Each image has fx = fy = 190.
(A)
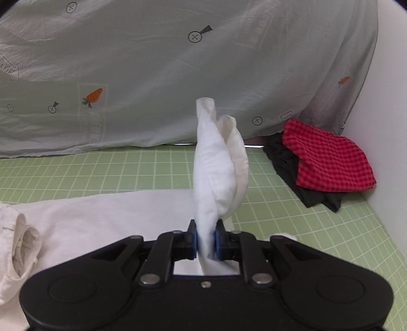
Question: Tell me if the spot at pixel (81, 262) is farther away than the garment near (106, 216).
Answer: No

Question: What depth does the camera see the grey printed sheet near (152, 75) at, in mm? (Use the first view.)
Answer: 366 millimetres

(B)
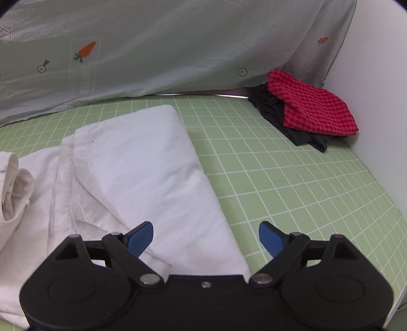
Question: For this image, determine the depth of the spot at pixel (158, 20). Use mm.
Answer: 325 millimetres

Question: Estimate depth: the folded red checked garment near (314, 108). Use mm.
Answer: 435 millimetres

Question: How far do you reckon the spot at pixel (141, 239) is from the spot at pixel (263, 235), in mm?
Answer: 78 millimetres

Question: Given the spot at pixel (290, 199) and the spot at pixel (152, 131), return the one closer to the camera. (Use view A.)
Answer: The spot at pixel (290, 199)

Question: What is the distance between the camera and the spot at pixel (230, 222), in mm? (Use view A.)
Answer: 317 millimetres

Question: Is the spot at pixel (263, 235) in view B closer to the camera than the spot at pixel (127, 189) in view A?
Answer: Yes

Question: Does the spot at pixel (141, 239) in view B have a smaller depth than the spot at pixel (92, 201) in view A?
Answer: Yes

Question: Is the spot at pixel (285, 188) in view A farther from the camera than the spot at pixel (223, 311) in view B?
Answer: Yes

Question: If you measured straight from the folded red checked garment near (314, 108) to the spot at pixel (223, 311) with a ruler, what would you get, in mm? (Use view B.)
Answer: 526 millimetres

